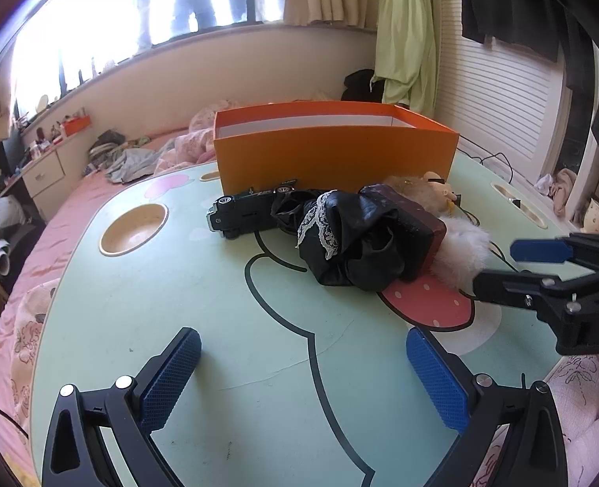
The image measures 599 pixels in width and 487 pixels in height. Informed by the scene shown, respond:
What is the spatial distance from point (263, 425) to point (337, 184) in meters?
0.182

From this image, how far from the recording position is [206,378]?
0.095m

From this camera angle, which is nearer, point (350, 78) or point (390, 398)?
point (390, 398)

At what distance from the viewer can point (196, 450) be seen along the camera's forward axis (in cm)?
6.7

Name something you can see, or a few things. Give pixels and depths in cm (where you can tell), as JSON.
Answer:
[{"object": "green table", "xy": [186, 307], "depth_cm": 12.6}, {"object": "orange box", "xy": [335, 158], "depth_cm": 18.2}, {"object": "dark red pouch", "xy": [418, 224], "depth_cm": 11.6}, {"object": "pink bed", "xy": [48, 276]}, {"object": "white fluffy ring", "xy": [461, 252]}, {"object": "dark toy car", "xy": [245, 213], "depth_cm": 16.6}]

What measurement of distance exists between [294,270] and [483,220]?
194 millimetres

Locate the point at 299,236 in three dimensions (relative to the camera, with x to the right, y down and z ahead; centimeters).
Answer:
(0.0, -0.4, 13.5)

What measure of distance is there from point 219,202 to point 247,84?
4.413 feet

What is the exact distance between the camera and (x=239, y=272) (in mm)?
147

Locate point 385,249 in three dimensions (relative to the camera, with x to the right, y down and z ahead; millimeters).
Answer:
(41, 2, 110)

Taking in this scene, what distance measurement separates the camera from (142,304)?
0.127 m

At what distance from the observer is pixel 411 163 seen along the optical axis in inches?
8.07

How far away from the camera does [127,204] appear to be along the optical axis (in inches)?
8.99

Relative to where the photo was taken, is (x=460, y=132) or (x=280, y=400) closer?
(x=280, y=400)

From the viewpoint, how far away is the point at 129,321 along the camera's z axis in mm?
117

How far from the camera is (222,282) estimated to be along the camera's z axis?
141mm

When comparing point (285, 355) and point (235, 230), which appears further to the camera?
point (235, 230)

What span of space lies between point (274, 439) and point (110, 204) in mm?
311
